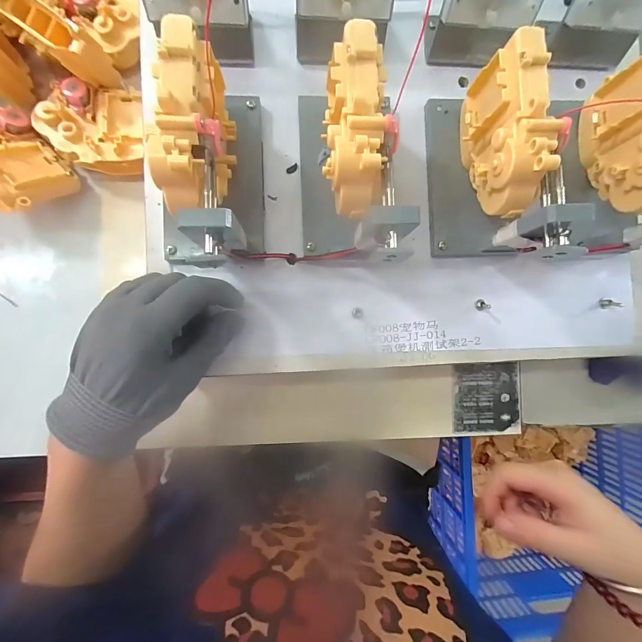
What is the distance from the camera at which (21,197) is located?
269 millimetres

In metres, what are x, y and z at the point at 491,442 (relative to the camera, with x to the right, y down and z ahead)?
(0.425, 0.302, 0.843)

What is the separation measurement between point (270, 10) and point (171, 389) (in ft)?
0.945

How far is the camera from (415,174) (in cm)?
26.2

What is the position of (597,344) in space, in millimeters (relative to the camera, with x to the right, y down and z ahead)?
(222, 19, 268)

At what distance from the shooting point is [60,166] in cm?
28.9

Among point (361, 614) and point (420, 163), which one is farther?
point (420, 163)

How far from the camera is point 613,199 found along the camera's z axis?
0.756 feet

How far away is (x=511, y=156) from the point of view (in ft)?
0.619

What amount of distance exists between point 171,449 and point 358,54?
0.310m

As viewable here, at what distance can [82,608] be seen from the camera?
0.202 m

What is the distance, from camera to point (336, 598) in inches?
7.51

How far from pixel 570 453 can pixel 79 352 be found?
1117 mm

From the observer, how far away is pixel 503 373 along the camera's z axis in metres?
0.333

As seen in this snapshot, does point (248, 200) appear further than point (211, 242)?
Yes

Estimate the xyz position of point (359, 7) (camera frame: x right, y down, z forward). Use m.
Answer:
(0.025, -0.208, 0.221)

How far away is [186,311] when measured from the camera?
207 millimetres

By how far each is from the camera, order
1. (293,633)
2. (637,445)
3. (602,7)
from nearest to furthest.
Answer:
1. (293,633)
2. (602,7)
3. (637,445)

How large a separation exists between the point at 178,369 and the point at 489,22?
12.37 inches

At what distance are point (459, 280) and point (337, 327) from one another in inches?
4.00

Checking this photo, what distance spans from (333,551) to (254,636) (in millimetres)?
72

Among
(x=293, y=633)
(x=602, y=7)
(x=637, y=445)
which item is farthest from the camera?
(x=637, y=445)

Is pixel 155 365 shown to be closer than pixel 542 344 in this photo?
Yes
